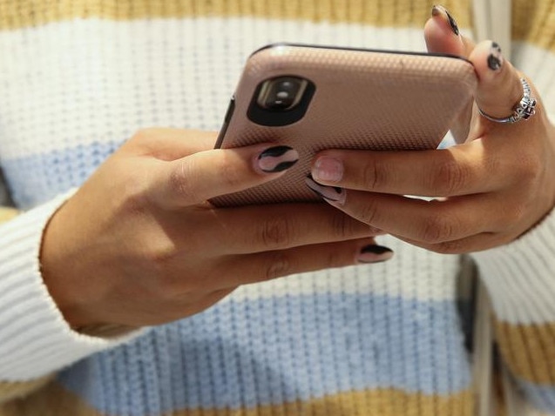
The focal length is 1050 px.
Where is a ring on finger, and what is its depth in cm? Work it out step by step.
Pixel: (518, 108)
Edge pixels: (493, 121), (533, 97)
Span in the image = √((533 − 493)² + (121 − 97)²) = 47 px
True span ≈ 2.3 cm
Distance from the camera = focal length × true span / span in the image = 1050 × 2.3 / 47 = 51.4 cm
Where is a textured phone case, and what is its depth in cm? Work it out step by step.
Pixel: (348, 108)
Edge pixels: (222, 142), (473, 77)
Span in the image = √((473 − 222)² + (142 − 77)²) = 259 px
True span ≈ 11.5 cm
Distance from the camera = focal length × true span / span in the image = 1050 × 11.5 / 259 = 46.6 cm
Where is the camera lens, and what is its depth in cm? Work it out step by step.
Pixel: (281, 93)
Edge pixels: (257, 101), (307, 83)
Span in the image = √((307 − 257)² + (101 − 83)²) = 53 px
True span ≈ 2.3 cm
Distance from the camera = focal length × true span / span in the image = 1050 × 2.3 / 53 = 45.6 cm
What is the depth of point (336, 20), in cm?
70.9
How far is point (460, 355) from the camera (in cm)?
72.4
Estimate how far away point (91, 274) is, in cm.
60.1
